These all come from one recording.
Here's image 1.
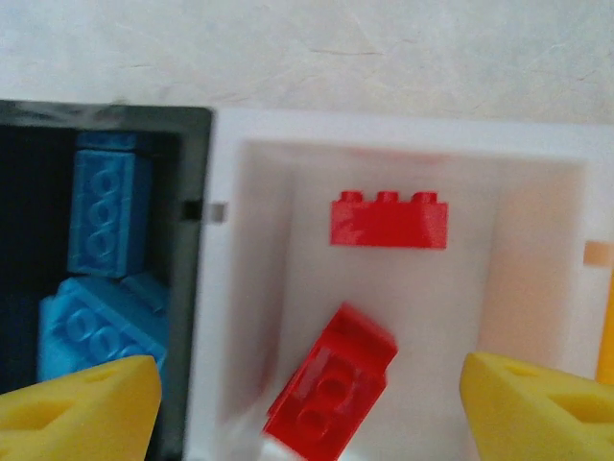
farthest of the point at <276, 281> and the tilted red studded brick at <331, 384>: The point at <276, 281>.
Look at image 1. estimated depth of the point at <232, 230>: 129 mm.
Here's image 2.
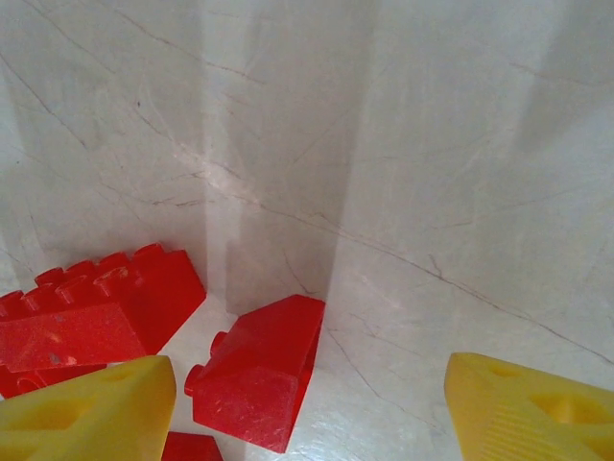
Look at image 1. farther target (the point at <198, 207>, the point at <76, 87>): The point at <76, 87>.
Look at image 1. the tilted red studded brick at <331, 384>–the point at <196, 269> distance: 72 mm.
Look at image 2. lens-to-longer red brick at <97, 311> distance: 100 mm.
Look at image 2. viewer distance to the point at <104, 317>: 100 mm.
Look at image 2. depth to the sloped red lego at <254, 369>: 96 mm.
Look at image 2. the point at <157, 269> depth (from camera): 112 mm.
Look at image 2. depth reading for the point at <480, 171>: 90 mm.
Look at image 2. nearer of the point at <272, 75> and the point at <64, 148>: The point at <272, 75>.
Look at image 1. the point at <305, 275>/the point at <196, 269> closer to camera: The point at <196, 269>.
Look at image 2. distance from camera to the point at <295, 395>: 95 mm.
